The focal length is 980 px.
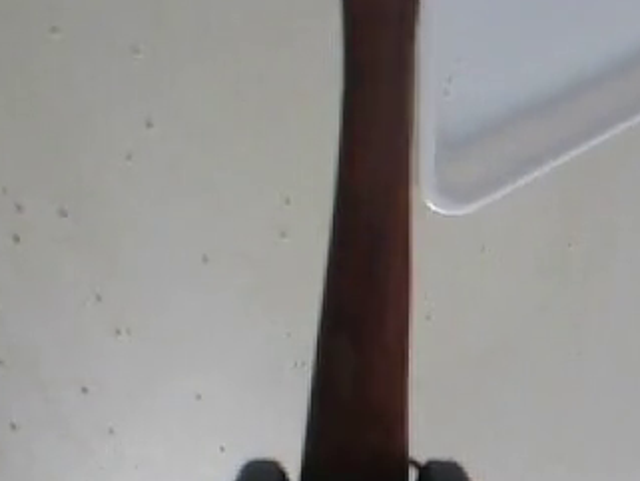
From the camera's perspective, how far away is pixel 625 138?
0.419 meters

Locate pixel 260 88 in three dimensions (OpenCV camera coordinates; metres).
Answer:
(-0.017, -0.043, 0.280)

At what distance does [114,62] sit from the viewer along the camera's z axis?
0.247 metres

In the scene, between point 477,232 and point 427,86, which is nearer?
point 427,86

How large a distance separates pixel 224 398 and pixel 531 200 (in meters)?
0.150

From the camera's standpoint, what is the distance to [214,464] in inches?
13.99

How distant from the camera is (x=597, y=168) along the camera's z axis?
41.7 centimetres

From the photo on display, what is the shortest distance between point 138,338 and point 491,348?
0.193 metres

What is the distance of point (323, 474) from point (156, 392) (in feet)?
0.715

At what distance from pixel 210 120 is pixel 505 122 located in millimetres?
128

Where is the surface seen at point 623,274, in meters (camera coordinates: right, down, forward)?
(0.151, 0.017, 0.484)

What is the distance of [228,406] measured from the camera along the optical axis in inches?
13.53

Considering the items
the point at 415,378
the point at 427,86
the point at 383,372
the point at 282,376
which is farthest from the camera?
the point at 415,378

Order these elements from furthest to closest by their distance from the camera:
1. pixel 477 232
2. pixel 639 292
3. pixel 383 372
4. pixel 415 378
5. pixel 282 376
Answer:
pixel 639 292, pixel 415 378, pixel 477 232, pixel 282 376, pixel 383 372

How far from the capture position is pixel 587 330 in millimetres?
491

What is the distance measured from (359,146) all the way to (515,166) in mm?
263

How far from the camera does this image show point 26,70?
0.234 metres

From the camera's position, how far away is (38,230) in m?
0.258

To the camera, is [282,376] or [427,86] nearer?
[427,86]

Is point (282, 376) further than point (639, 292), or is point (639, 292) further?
point (639, 292)

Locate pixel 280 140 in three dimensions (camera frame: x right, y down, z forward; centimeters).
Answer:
(-1.2, -3.0, 29.5)

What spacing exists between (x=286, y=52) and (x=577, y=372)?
299 mm

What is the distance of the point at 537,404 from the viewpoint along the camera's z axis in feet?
1.639
